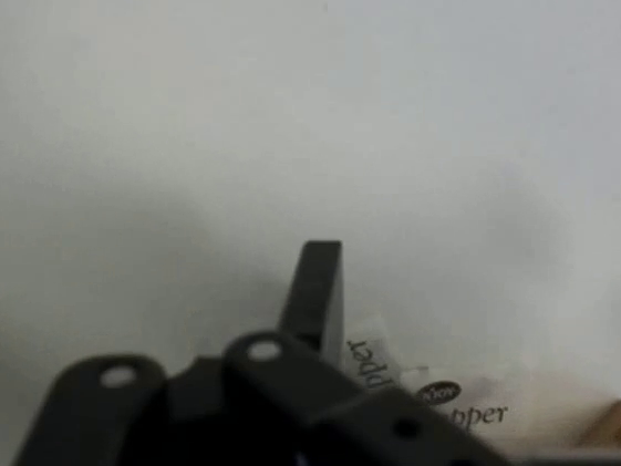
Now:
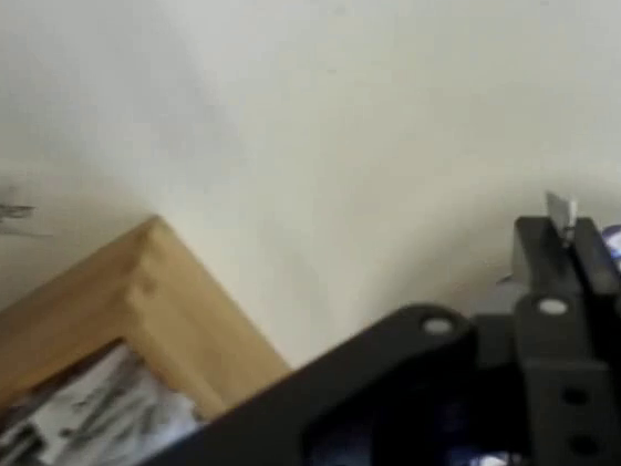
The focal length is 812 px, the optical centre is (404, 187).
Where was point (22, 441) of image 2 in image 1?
out of view
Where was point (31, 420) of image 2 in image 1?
out of view
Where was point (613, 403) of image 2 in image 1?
on the gripper
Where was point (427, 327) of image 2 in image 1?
on the gripper
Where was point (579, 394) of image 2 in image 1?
on the gripper
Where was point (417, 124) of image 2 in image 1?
out of view
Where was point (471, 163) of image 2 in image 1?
out of view
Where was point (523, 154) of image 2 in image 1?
out of view
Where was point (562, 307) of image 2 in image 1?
on the gripper
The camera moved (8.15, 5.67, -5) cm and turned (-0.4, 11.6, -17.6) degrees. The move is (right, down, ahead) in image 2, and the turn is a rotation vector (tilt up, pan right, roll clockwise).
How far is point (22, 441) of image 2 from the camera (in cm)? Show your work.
Same point in image 1: out of view, so can't triangulate
Depth ≈ 24.1 cm
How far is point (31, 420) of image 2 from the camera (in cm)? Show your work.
Same point in image 1: out of view, so can't triangulate
Depth ≈ 23.5 cm
